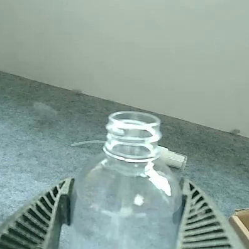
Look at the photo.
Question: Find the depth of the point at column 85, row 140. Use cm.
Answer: about 38.1cm

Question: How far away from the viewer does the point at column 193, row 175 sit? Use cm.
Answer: about 34.9cm

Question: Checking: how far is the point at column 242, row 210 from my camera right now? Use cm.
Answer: about 25.0cm

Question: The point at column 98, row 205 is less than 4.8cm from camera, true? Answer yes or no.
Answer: no

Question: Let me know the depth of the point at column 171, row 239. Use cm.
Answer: about 11.1cm

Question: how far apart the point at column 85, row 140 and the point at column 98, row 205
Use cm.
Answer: about 27.6cm

